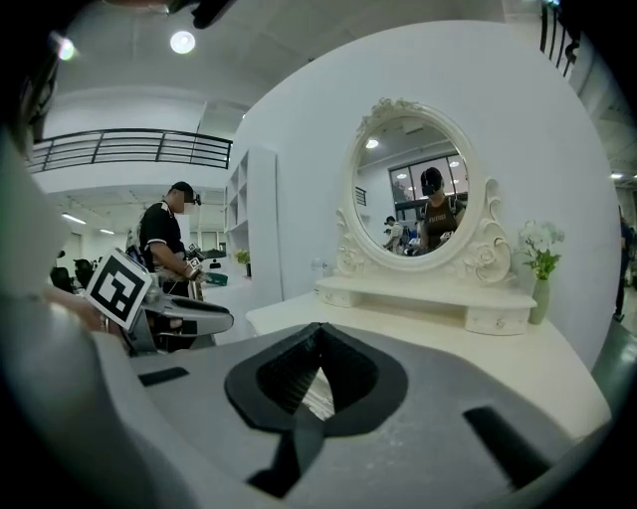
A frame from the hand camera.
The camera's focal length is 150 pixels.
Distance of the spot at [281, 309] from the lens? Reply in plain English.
Looking through the camera, the spot at [281, 309] is about 59.0cm away.
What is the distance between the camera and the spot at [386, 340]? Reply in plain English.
From the viewpoint of this photo, the spot at [386, 340] is 7.6cm away.
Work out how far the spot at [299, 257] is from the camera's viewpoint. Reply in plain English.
The spot at [299, 257] is at a depth of 102.0cm.
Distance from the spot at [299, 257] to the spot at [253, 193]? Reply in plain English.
A string stretched from the spot at [253, 193] to the spot at [299, 257] would measure 64.2cm.
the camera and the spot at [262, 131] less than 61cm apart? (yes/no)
no
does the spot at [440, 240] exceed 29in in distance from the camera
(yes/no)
no
